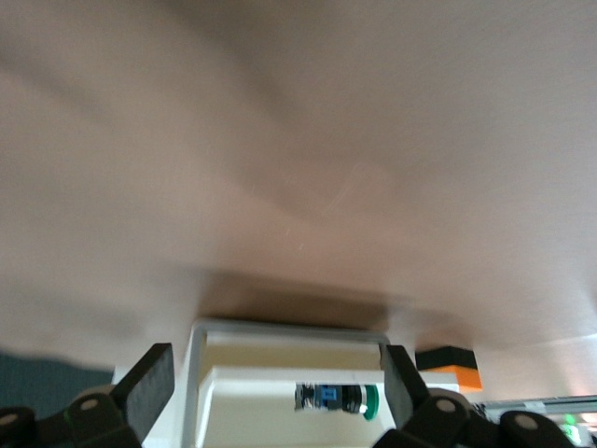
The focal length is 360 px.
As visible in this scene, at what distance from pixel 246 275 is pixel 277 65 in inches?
9.22

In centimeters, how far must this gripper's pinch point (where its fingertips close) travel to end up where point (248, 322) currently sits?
32.2

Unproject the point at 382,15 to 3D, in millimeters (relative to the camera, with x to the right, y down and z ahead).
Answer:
(31, -82, 139)

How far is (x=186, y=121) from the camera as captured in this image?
187mm

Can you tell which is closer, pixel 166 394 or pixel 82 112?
pixel 166 394

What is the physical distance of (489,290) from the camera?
1.245ft

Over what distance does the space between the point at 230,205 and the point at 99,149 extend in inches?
3.39

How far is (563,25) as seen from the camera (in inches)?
5.54

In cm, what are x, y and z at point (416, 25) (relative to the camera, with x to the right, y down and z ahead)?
(4.5, -8.0, 14.2)

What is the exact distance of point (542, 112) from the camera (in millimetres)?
177

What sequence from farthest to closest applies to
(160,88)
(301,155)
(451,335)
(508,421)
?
(451,335) → (301,155) → (160,88) → (508,421)

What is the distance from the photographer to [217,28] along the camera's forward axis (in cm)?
14.4

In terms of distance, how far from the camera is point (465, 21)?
140 mm

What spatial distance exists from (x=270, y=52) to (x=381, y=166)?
0.09 metres

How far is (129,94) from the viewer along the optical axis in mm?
173

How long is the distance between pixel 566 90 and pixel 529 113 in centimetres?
1.7

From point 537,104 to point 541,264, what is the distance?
0.674 ft

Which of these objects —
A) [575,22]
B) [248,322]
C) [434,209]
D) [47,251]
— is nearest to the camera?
[575,22]

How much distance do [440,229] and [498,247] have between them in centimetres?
6.4

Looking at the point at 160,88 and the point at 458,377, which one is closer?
the point at 160,88

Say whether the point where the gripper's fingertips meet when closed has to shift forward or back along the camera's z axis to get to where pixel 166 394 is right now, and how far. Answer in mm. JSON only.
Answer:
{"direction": "back", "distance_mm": 20}

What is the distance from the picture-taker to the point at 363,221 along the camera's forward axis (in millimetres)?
267

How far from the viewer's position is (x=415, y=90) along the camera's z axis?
16.8 cm

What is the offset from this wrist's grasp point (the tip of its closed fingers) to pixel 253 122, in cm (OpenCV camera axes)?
(-1.5, -11.7, 2.2)

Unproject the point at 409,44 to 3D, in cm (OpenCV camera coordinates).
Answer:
(4.5, -7.6, 14.8)

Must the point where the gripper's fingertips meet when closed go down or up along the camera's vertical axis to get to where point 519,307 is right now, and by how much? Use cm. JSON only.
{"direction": "down", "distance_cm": 3.1}

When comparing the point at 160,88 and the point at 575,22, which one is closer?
the point at 575,22
